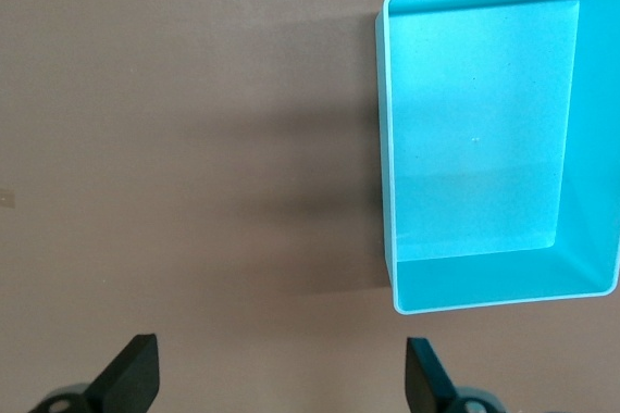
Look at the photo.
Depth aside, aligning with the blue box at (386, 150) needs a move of 8.7 cm to the right and 7.4 cm up.
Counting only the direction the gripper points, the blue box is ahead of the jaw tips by 27.0 cm.
